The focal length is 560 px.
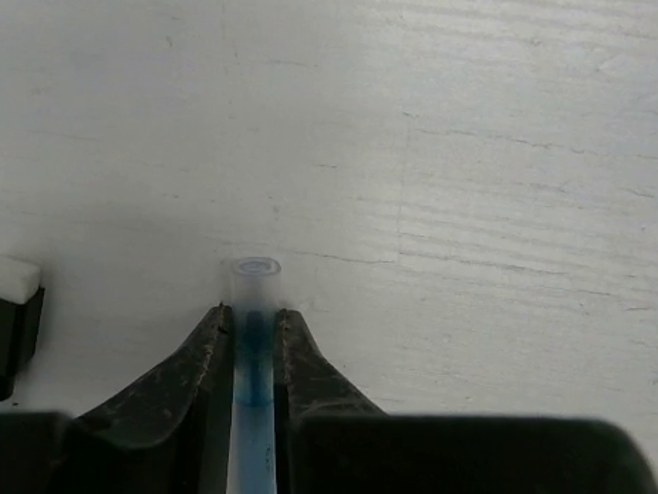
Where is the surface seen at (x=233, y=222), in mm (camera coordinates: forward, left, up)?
(140, 24, 6)

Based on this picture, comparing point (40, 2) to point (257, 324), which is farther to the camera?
point (257, 324)

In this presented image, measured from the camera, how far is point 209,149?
5.25 inches

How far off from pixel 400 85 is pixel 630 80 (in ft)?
0.170

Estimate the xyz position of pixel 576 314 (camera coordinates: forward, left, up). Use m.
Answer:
(0.152, -0.065, -0.018)

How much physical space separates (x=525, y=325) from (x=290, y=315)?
6.3 centimetres

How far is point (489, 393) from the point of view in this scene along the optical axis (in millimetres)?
159

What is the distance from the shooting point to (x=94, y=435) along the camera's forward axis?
0.125 feet

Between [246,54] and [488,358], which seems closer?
[246,54]

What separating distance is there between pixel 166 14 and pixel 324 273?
0.237 ft

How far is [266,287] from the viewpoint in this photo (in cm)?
14.5

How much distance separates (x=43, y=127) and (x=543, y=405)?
0.152 meters

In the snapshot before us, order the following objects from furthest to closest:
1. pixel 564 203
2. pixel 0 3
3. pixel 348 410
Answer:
pixel 564 203, pixel 0 3, pixel 348 410

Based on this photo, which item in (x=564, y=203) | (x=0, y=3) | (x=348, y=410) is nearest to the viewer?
(x=348, y=410)

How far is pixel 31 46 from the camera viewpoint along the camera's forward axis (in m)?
0.123

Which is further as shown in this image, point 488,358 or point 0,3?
point 488,358

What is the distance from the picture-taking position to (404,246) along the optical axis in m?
0.144

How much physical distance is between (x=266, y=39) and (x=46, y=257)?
79 mm

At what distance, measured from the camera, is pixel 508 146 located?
137 millimetres

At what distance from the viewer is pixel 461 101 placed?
133mm

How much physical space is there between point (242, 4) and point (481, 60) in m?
0.055

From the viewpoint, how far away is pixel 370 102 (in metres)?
0.132

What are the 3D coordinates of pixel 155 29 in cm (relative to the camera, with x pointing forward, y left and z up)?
(12.4, 3.9, 4.9)
